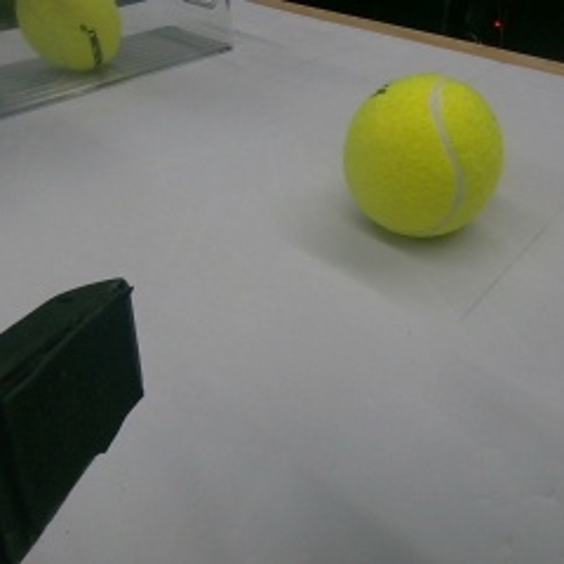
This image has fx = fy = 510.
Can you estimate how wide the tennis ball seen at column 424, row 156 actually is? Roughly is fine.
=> Measured across, the tennis ball seen at column 424, row 156 comes to 6 cm.
